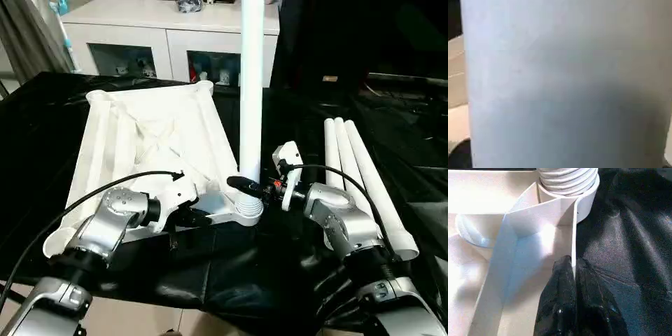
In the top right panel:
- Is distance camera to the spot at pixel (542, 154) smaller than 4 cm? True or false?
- false
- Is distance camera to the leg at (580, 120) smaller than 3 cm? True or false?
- false
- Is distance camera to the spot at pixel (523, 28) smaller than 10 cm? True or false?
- true
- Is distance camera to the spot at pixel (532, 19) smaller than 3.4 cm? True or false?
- false
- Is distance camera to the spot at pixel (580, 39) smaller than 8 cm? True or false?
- true
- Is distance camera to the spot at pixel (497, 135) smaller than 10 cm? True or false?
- true
